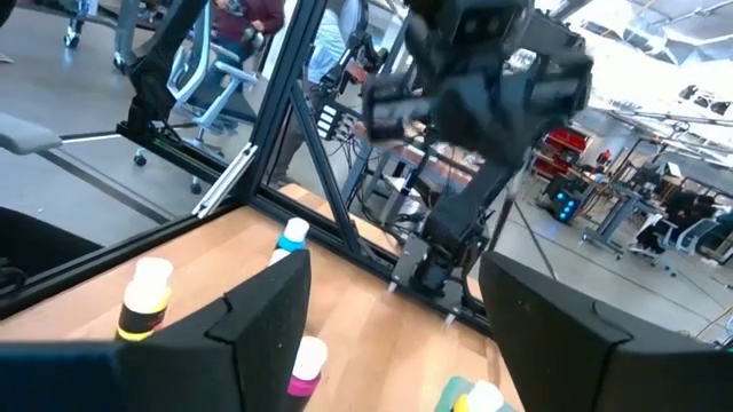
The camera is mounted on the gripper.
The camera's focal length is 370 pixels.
Test item: indicate whether the white-capped blue bottle is located left or right of the gripper.
=> left
tcp to the white-capped blue bottle along the approach axis, how far
Give it in m.
=> around 0.325m
